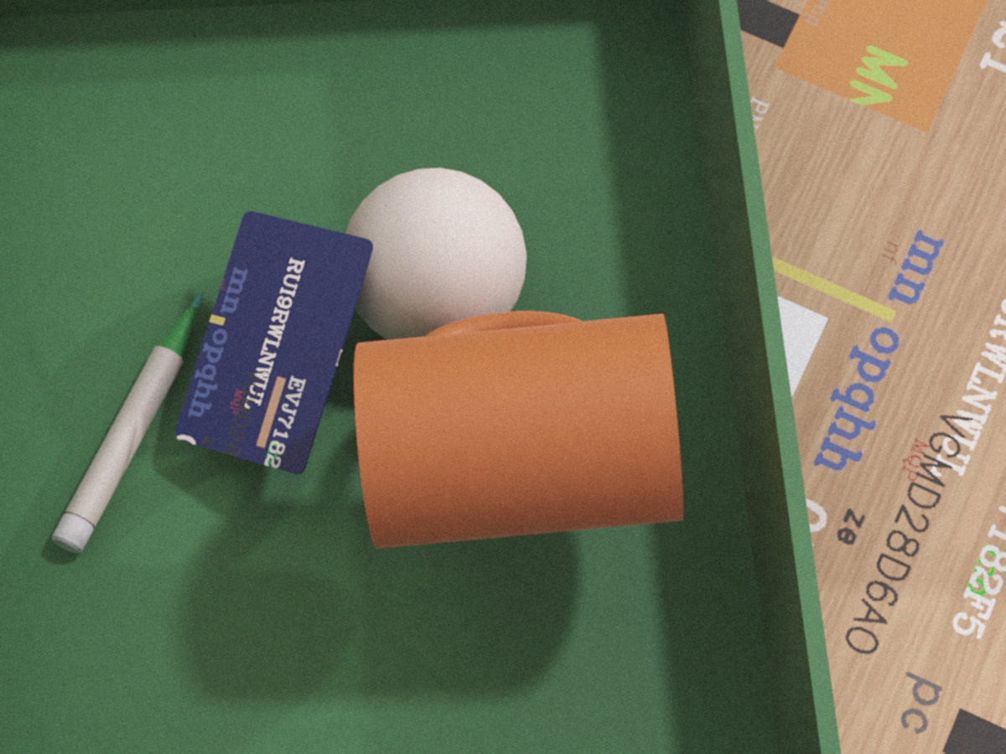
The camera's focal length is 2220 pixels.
- What's the distance to the ball at [437, 253] from the camera position? Give it in m. Answer in JSON.
- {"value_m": 0.769}
- What's the length of the vector from the card at [274, 341] to the mug at [517, 428]? Give it in m. Answer in JSON.
- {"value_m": 0.128}
- Tell me the distance between the camera and the card at [274, 341]. Give it in m. Answer in JSON.
- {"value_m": 0.783}
- How far off is the marker at [125, 436] from the ball at [437, 253]? Give it in m. Answer in JSON.
- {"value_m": 0.132}
- What distance is the surface at [946, 390] from the camera at? Give it in m. Answer in JSON.
- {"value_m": 0.831}
- Report the depth value at the marker at [125, 436]. Give it in m. Answer in JSON.
- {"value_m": 0.795}
- The surface at [825, 557] or the mug at [517, 428], which one's closer? Answer in JSON.
- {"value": "mug at [517, 428]"}
